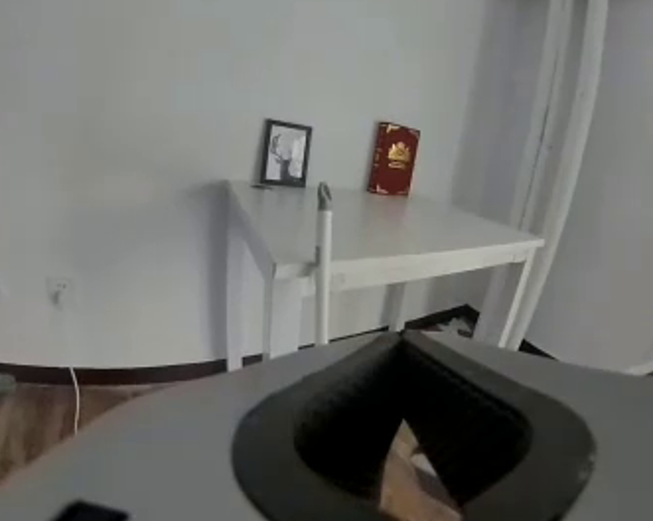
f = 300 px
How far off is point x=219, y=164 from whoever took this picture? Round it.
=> about 34 in
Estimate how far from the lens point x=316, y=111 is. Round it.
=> about 35 in
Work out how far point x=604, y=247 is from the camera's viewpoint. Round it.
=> about 38 in
